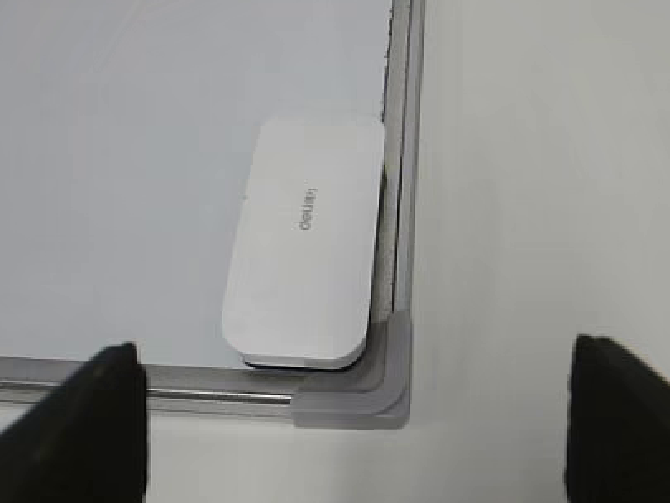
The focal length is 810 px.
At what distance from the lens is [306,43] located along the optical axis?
1.528 ft

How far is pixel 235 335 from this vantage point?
34.3 cm

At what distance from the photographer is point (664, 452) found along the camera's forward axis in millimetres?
87

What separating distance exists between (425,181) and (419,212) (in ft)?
0.064

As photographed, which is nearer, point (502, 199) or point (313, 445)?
point (313, 445)

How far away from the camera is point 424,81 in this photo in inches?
17.64

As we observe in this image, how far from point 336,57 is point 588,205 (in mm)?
164

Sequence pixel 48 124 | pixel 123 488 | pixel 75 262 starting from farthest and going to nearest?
pixel 48 124
pixel 75 262
pixel 123 488

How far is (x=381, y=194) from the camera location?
38.2 centimetres

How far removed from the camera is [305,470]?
0.339 meters

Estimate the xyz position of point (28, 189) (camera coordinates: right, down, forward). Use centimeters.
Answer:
(-15.7, -3.2, 42.4)

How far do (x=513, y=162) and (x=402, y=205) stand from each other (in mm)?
65

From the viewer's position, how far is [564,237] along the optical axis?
1.270 feet

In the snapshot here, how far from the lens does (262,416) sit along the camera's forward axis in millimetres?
352

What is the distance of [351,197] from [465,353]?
8.8cm

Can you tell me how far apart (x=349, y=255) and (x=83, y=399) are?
0.855 ft

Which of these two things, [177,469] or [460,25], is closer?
[177,469]

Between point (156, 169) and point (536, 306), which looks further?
point (156, 169)

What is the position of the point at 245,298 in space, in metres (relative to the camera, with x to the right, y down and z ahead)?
(-0.038, 0.020, 0.351)

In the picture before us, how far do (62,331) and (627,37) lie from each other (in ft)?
1.113

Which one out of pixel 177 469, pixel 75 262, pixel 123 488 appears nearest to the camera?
pixel 123 488

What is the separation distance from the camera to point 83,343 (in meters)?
0.374

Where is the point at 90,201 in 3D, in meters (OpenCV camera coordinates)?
(-0.124, -0.026, 0.416)
